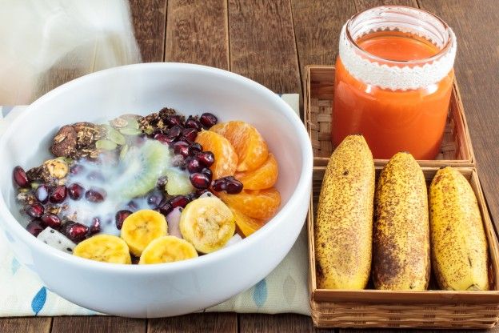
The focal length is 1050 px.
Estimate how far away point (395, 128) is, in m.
0.72
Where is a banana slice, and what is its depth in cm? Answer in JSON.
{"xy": [167, 250], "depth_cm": 61.4}
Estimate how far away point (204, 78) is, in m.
0.73
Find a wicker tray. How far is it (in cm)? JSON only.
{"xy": [323, 122], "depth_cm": 78.7}
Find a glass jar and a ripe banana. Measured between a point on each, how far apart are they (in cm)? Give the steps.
Glass jar: at (394, 81), depth: about 69.8 cm
Ripe banana: at (346, 218), depth: about 65.2 cm
Gap in the image plane: about 9.6 cm
Depth gap = 69.8 - 65.2 = 4.6 cm
Total distance = sqrt(gap in the image plane^2 + depth gap^2) = sqrt(9.6^2 + 4.6^2) = 10.6 cm
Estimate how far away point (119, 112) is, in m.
0.74
